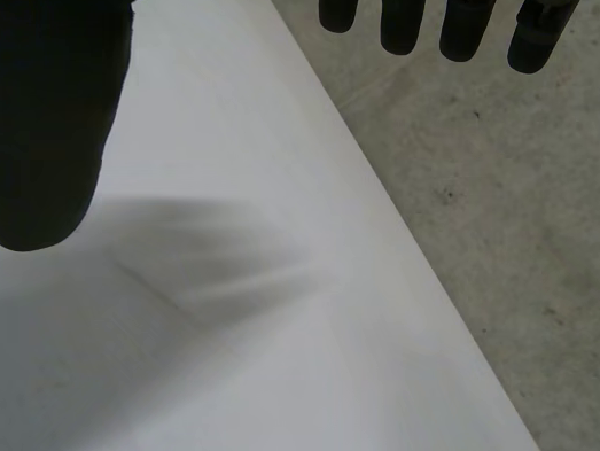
[request] Distance between the spot at (279,122) and the spot at (590,356) please
Give it in metres.
[reply] 0.488 m.
[request] Estimate the distance from the camera to the spot at (590,356). Give it in metres.
[reply] 0.563 m.
[request] What distance separates the spot at (200,360) from the camera (metres)?
[reply] 0.215 m.
[request] How far back from the lens is the spot at (516,407) (metres)?
[reply] 0.607 m.
